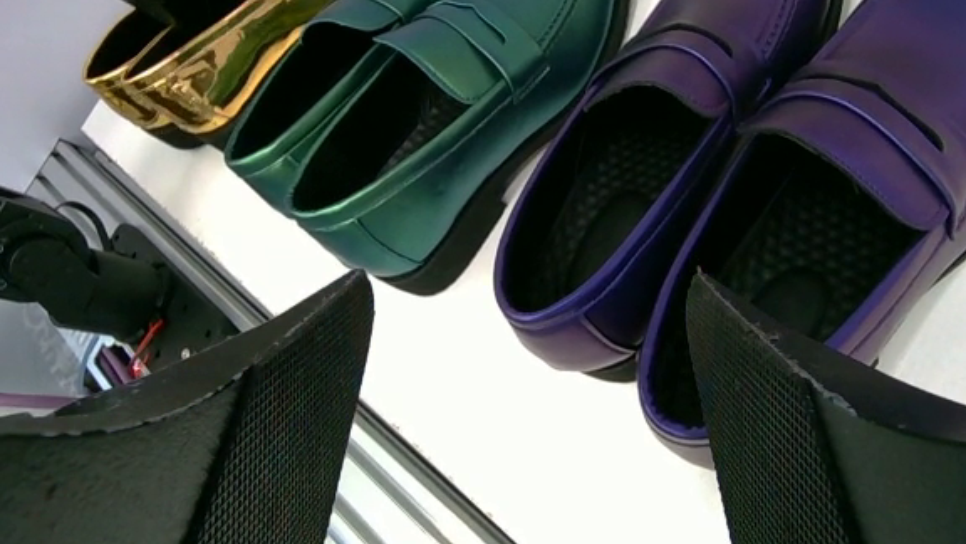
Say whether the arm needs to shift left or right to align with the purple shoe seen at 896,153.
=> Looks like right.
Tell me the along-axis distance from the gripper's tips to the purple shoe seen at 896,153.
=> About 3.4 inches along the axis.
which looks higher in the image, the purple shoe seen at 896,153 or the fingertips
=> The purple shoe seen at 896,153 is higher in the image.
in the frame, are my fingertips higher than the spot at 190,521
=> Yes.
